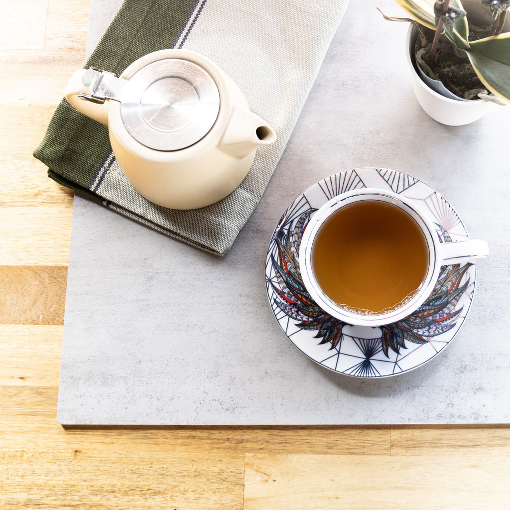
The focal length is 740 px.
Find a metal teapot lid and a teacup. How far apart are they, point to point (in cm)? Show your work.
Metal teapot lid: pixel (162, 102), depth ≈ 48.4 cm
Teacup: pixel (376, 257), depth ≈ 52.9 cm
Gap in the image plane ≈ 17.9 cm
Depth gap = 52.9 - 48.4 = 4.5 cm
Distance = sqrt(gap in the image plane^2 + depth gap^2) = sqrt(17.9^2 + 4.5^2) = 18.5 cm
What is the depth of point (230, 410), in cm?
56.3
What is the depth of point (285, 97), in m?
0.57
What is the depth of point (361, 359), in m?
0.53
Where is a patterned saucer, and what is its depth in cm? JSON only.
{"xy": [360, 339], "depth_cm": 52.8}
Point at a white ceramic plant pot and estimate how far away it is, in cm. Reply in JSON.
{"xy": [439, 101], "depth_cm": 52.6}
